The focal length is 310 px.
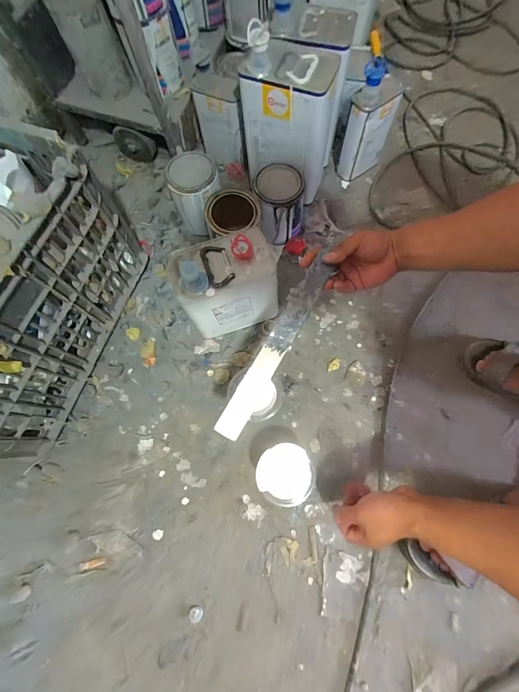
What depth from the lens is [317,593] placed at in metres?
0.51

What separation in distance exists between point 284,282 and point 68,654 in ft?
2.52

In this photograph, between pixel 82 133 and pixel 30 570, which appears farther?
pixel 82 133

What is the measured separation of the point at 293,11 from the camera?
551mm

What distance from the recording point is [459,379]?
0.59m

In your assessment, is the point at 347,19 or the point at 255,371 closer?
the point at 255,371

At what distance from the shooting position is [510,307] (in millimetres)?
602

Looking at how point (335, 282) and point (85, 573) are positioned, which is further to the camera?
point (85, 573)

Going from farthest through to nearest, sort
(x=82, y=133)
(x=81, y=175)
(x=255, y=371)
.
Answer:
(x=82, y=133), (x=81, y=175), (x=255, y=371)

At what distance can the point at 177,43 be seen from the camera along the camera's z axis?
66.8 cm

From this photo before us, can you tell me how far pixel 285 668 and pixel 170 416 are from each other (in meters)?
0.46

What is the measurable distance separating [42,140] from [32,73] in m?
0.41

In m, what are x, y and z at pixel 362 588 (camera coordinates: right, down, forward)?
(0.177, 0.412, 0.506)

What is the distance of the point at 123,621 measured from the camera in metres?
0.51

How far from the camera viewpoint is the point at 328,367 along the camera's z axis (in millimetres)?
611

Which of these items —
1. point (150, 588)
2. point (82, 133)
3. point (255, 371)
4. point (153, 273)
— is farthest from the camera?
point (82, 133)

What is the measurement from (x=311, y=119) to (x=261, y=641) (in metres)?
0.92

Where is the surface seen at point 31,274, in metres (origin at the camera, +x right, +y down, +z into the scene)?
(-0.315, -0.099, 0.443)

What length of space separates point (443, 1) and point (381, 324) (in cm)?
120.7

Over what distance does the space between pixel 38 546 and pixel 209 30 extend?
1.17 meters

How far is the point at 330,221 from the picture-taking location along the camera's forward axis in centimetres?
73.7

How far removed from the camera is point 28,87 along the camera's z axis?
27.89 inches

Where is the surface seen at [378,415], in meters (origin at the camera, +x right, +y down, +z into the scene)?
(0.232, 0.136, 0.582)
